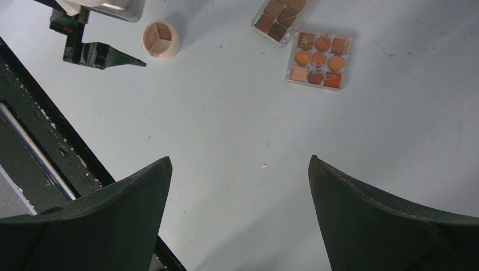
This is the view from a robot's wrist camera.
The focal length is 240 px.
1. Between the round compact at 160,40 and the image centre, which has the larger pixel x-coordinate, the object or the centre?
The centre
2. After rotating the picture a whole turn, is the round compact at 160,40 on the left or right of the palette at 321,49?
Left
